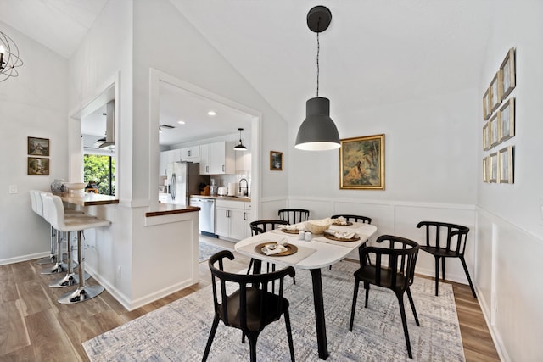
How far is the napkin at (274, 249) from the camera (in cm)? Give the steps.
Edge pixels: (261, 250), (286, 247)
Physical size ≈ 19.4 cm
Apparent size = √((286 − 261)² + (250 − 247)²) = 25 px
Focal length ≈ 230 px
Depth = focal length × physical size / apparent size = 230 × 19.4 / 25 = 178.5 cm
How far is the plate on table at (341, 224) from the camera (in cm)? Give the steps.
Edge pixels: (332, 223), (353, 223)
Physical size ≈ 25.8 cm
Apparent size = 353 − 332 = 21 px
Depth = focal length × physical size / apparent size = 230 × 25.8 / 21 = 282.6 cm
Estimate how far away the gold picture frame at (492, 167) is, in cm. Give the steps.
Edge pixels: (493, 153), (493, 183)
Physical size ≈ 25.4 cm
Apparent size = 183 − 153 = 30 px
Depth = focal length × physical size / apparent size = 230 × 25.4 / 30 = 194.7 cm
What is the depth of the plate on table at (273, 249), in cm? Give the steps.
Edge pixels: (255, 249), (297, 249)
Physical size ≈ 34.3 cm
Apparent size = 297 − 255 = 42 px
Depth = focal length × physical size / apparent size = 230 × 34.3 / 42 = 187.8 cm
